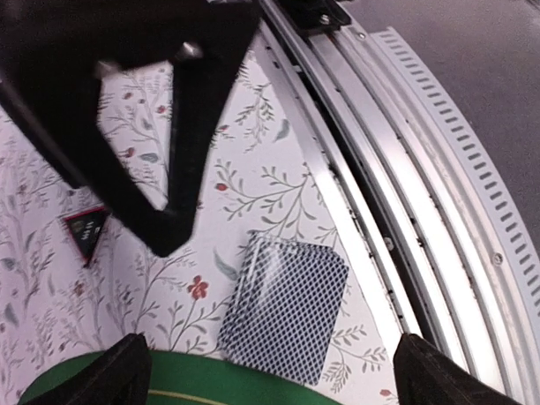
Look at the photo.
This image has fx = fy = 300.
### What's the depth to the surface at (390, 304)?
9.2 in

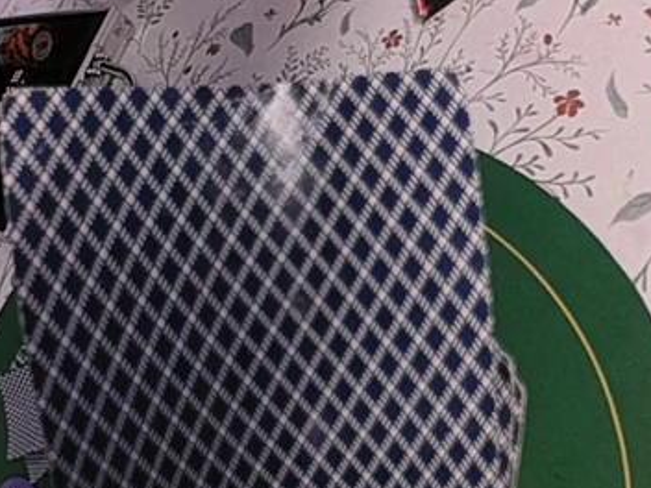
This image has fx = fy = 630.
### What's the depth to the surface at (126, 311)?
2.7 in

